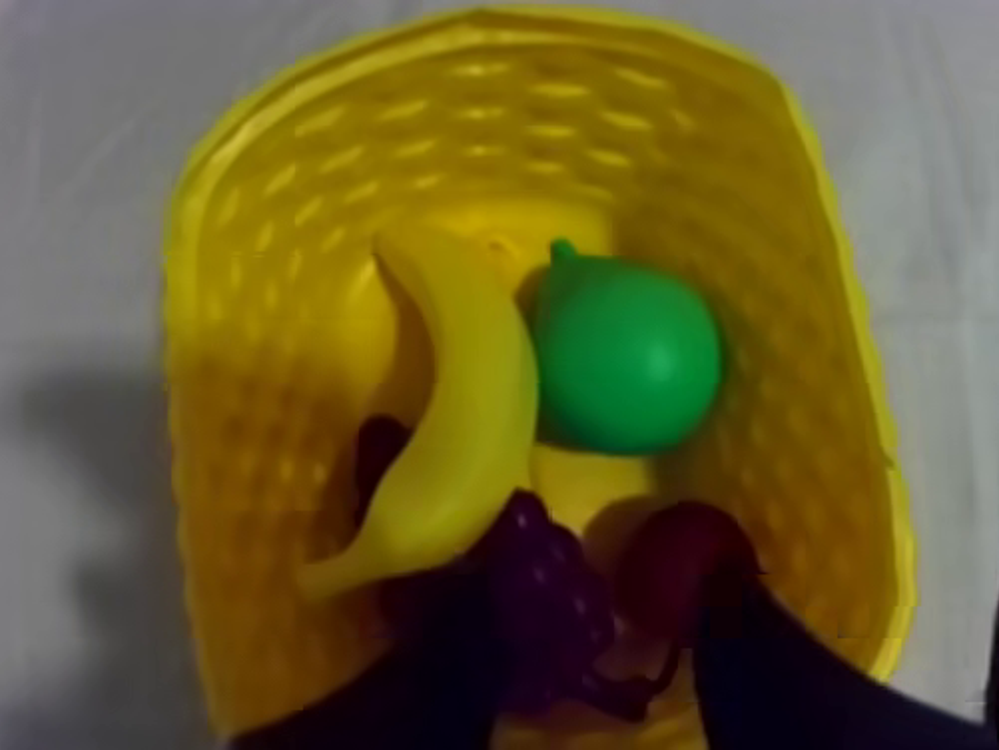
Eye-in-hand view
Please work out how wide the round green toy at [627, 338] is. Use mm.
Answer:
around 68 millimetres
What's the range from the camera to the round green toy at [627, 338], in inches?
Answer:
around 10.1 inches
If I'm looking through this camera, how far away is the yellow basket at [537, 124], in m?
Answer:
around 0.266 metres
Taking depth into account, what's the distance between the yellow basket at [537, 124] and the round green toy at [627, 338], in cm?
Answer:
around 8.4 centimetres
